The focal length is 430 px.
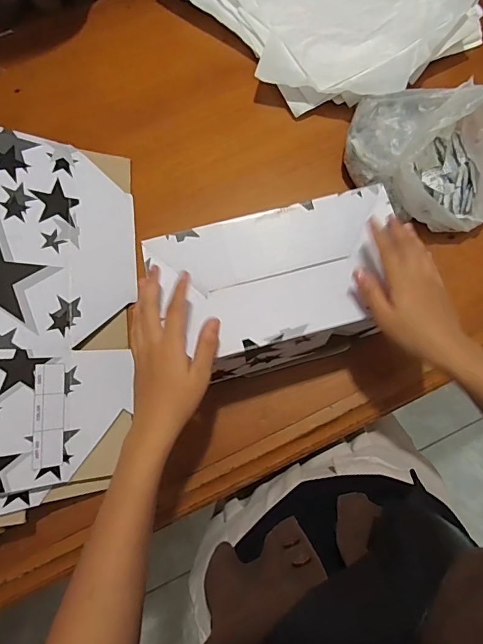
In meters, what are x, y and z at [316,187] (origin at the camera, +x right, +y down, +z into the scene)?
(0.109, -0.195, 0.612)

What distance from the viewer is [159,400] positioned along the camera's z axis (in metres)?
0.39

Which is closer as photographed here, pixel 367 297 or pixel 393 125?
pixel 367 297

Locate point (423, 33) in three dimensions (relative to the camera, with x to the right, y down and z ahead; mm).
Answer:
(257, -407, 577)

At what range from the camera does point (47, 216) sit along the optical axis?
52.9 centimetres

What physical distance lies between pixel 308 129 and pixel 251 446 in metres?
0.44

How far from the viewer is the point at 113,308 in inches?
21.86

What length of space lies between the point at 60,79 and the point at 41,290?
0.36 metres

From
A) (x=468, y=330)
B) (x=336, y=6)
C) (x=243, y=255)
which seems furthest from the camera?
(x=336, y=6)

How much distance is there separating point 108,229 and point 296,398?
32.8 centimetres

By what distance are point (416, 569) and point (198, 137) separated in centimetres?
57.6

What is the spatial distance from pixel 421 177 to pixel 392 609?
45.3cm

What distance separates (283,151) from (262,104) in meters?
0.08

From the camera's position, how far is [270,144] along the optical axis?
62.1cm

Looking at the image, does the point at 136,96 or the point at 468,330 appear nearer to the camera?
the point at 468,330

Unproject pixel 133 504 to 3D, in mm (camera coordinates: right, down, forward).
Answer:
(-88, 147, 367)

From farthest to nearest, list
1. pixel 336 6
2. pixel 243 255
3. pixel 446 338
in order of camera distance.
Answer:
pixel 336 6 > pixel 243 255 > pixel 446 338

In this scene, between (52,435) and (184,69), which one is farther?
(184,69)

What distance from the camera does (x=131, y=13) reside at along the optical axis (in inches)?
26.16

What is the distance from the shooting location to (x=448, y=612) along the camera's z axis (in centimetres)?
22.3

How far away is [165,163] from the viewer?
0.62 meters

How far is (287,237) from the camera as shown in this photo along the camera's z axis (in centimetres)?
48.0

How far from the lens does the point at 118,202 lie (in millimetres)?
586
